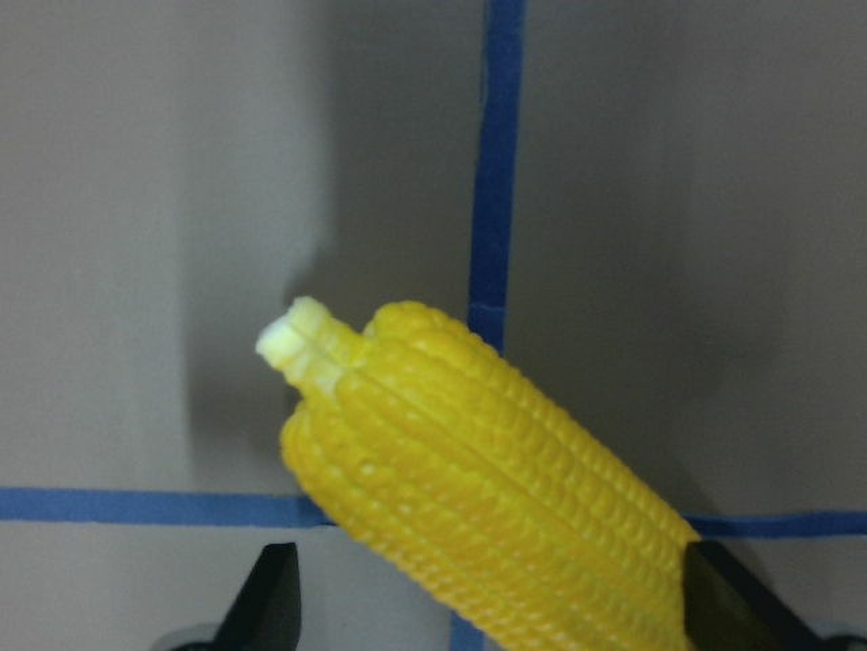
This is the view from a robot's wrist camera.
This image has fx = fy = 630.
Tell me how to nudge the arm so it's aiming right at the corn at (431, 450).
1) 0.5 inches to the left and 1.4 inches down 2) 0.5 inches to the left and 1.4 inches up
2
